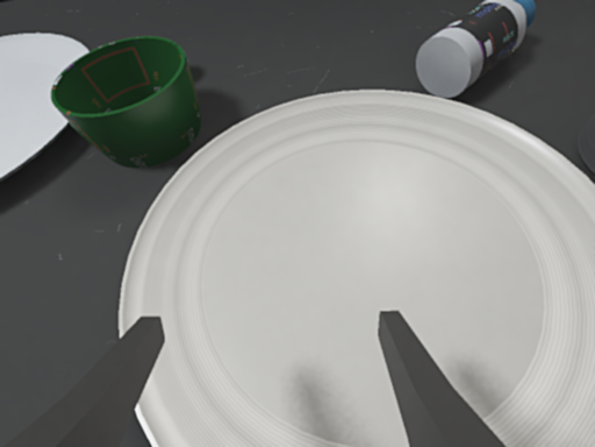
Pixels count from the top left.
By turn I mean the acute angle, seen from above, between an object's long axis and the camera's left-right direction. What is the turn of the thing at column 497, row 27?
About 41°.

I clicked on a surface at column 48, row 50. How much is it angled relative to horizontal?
About 26°.

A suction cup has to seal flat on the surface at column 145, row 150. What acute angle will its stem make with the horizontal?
About 10°.

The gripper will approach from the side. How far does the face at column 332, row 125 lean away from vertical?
About 73°.

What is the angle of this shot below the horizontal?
About 55°.

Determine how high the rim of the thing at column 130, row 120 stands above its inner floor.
About 5.4 cm.

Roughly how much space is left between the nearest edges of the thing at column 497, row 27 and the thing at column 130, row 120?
About 17.9 cm.

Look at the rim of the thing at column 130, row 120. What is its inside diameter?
About 9.4 cm.

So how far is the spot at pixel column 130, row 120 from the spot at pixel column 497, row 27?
About 27.2 cm.

